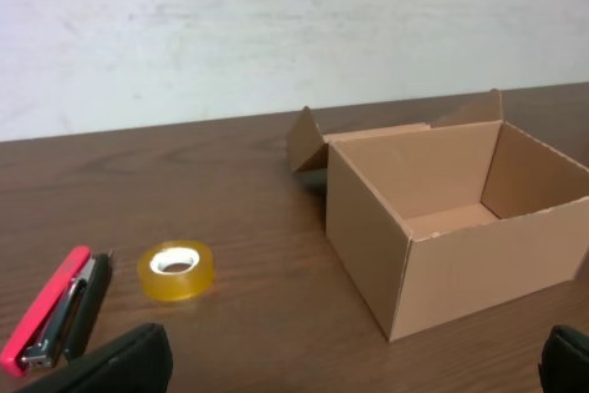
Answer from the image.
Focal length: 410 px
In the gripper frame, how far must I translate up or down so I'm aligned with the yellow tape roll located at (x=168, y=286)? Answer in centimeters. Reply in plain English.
The up/down move of the end effector in its own frame that lines it up with the yellow tape roll located at (x=168, y=286) is 12.0 centimetres down.

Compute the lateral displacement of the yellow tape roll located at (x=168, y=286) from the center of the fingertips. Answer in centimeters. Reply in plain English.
The sideways correction needed to align the end effector with the yellow tape roll located at (x=168, y=286) is 14.1 centimetres to the left.

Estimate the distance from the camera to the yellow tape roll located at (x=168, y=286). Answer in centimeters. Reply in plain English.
The z-distance from the camera to the yellow tape roll located at (x=168, y=286) is 30.8 centimetres.

